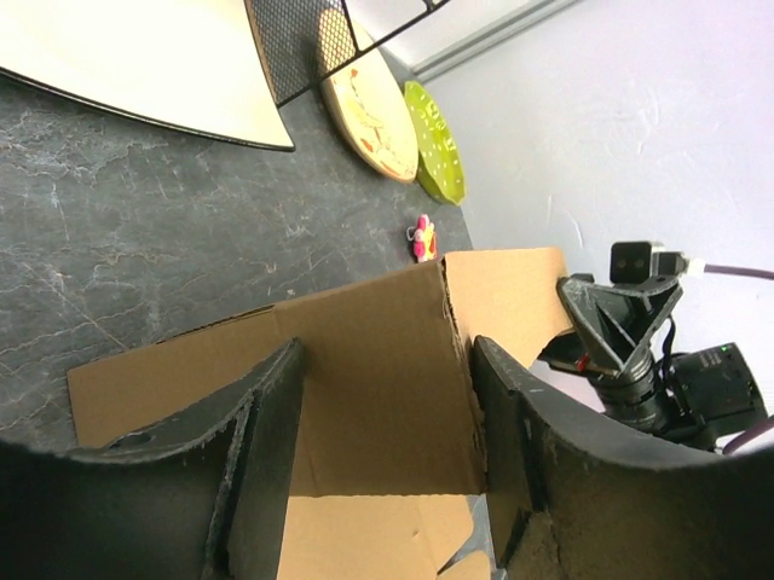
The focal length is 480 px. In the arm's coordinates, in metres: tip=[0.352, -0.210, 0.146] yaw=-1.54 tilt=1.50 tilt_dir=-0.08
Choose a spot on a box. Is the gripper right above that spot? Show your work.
Box: pixel (391, 453)
Where the gripper would land: (388, 350)
Error right in the image ≈ 0.002 m
Error up in the image ≈ -0.031 m
Image right, in the arm's axes = (cos(yaw), sin(yaw)) = (cos(-1.54), sin(-1.54)) = (0.031, -1.000)
Image up, in the arm's axes = (-sin(yaw), cos(yaw)) = (1.000, 0.031)
Move = error right × image right + error up × image up = 0.002 × (0.031, -1.000) + (-0.031) × (1.000, 0.031) = (-0.031, -0.003) m
Target = tip + move = (0.352, -0.210) + (-0.031, -0.003) = (0.321, -0.213) m
Distance to move = √((-0.031)² + (-0.003)²) = 0.031 m
Lined up (within 0.02 m)? 0.031 ≥ 0.02, so no
